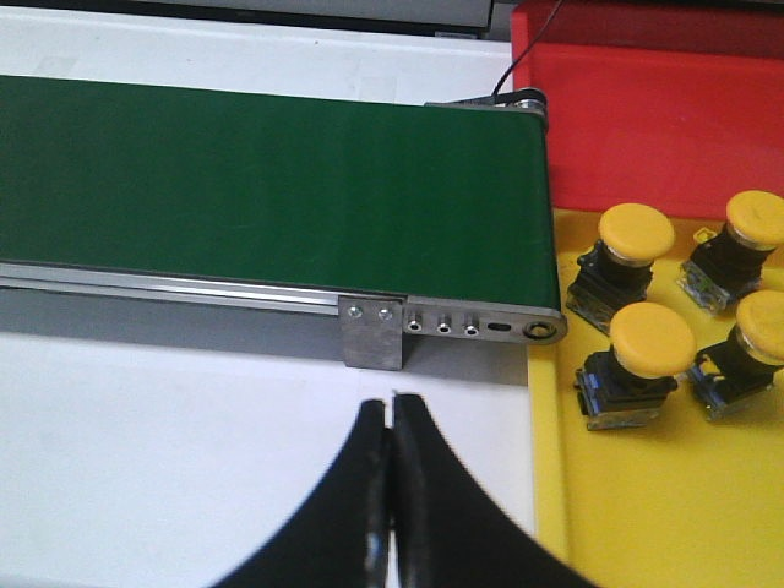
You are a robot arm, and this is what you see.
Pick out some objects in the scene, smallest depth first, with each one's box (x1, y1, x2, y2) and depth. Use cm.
1. yellow push button: [610, 301, 697, 379], 27.4 cm
2. yellow push button: [736, 290, 784, 365], 28.4 cm
3. yellow plastic bin: [528, 211, 784, 588], 30.8 cm
4. yellow push button: [599, 203, 675, 262], 31.4 cm
5. yellow push button: [726, 190, 784, 247], 32.7 cm
6. green conveyor belt: [0, 76, 559, 309], 33.9 cm
7. red plastic bin: [512, 0, 784, 219], 49.5 cm

